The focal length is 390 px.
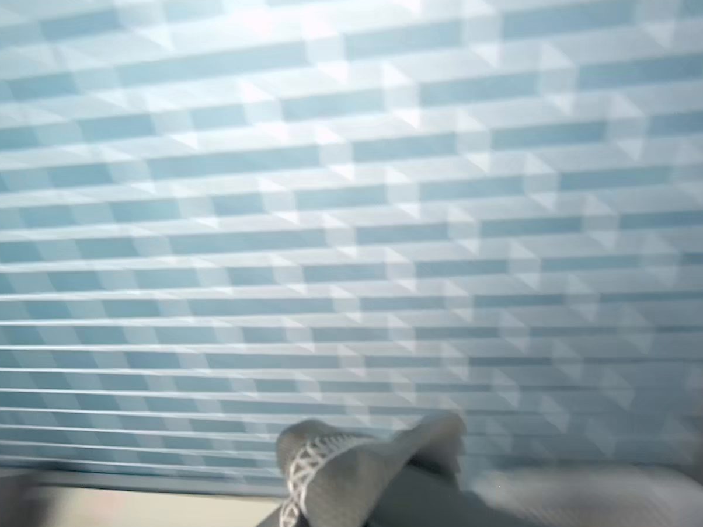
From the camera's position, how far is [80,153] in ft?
1.29

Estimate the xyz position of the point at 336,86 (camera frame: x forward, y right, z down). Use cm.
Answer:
(35.2, -1.4, -14.6)

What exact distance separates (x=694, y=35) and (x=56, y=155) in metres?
0.58

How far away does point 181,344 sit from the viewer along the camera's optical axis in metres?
0.51

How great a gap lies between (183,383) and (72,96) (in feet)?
1.19

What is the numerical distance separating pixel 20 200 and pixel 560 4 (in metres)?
0.56

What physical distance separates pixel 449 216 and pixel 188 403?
446mm

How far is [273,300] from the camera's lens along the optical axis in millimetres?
468

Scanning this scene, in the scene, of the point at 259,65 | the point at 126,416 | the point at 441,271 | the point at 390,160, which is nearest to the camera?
the point at 259,65

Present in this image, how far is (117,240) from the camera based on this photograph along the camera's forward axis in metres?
0.44

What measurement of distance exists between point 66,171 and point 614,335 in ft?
2.06

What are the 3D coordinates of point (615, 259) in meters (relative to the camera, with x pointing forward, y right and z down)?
(0.420, 0.266, -0.003)

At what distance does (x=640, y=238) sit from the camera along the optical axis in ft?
1.34

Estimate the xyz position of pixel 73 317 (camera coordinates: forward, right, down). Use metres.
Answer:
(0.503, -0.373, 0.068)

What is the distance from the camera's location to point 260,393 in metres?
0.54

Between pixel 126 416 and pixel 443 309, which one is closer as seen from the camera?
pixel 443 309

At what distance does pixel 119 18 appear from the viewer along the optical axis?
33.4cm

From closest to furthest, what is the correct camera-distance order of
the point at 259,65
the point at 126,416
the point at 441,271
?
the point at 259,65
the point at 441,271
the point at 126,416

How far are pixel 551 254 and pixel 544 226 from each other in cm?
3.2

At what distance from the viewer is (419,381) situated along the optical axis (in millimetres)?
516

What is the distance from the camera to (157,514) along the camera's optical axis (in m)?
0.59

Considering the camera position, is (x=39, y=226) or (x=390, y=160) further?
(x=39, y=226)

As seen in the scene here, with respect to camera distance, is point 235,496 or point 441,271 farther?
point 235,496
